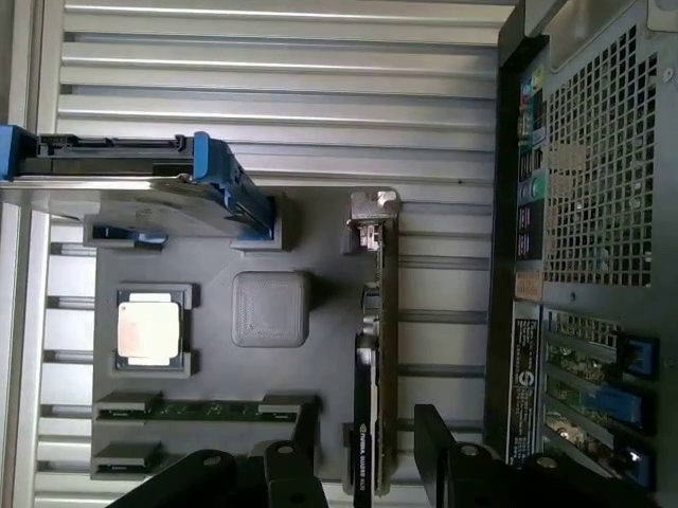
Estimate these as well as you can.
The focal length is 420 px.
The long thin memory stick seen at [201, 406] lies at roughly 11.1 in from the camera.
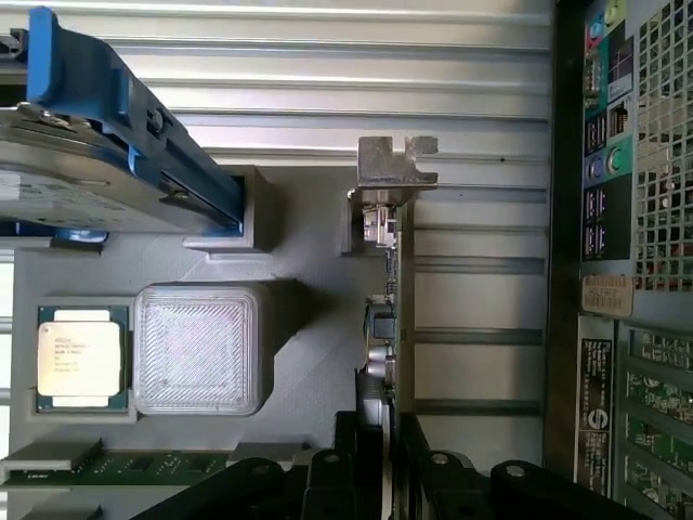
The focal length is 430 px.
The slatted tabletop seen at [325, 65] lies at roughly 9.3 in from the camera.
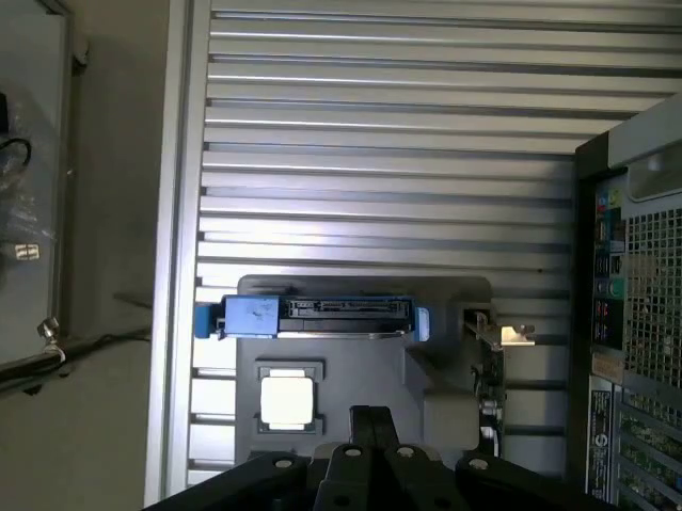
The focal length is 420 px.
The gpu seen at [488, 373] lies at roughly 11.9 in from the camera.
